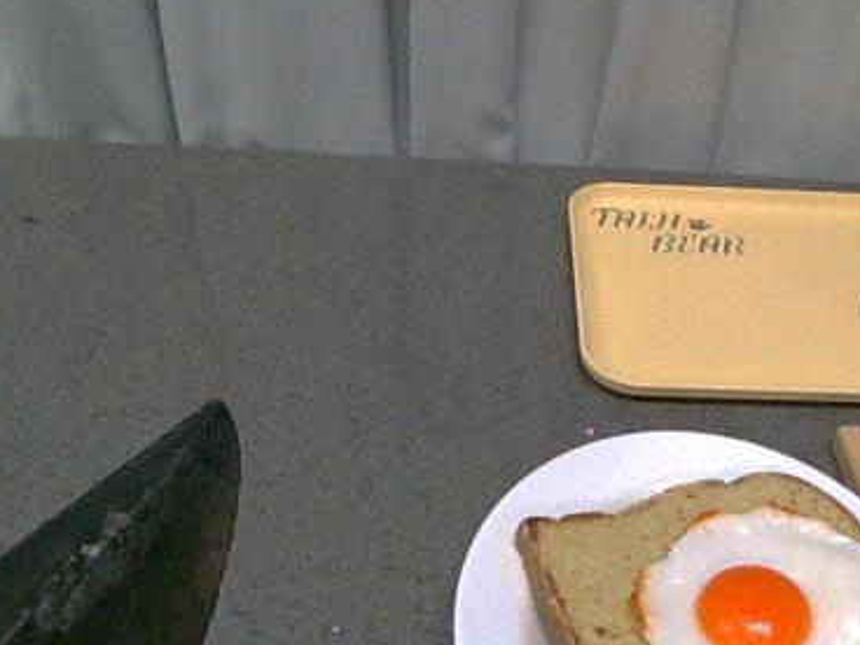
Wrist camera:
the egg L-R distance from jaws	Right by 0.077 m
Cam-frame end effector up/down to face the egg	Down
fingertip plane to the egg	0.145 m
